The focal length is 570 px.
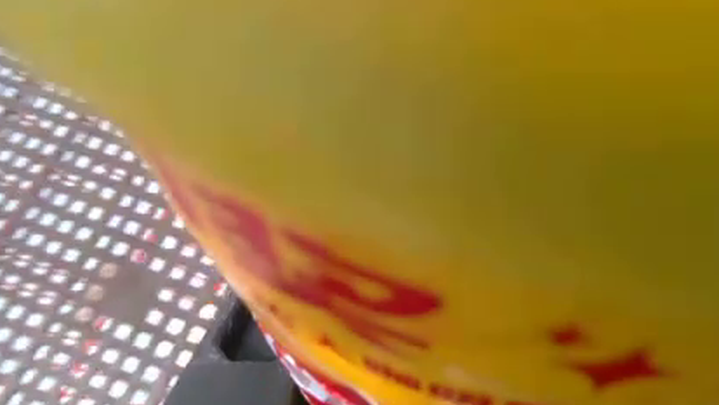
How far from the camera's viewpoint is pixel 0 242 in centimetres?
28.4

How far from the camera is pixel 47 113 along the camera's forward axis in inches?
11.71

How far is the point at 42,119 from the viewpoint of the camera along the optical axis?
0.297 meters

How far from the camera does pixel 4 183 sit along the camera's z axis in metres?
0.292

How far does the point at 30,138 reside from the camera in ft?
0.968

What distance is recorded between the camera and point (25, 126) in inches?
11.73
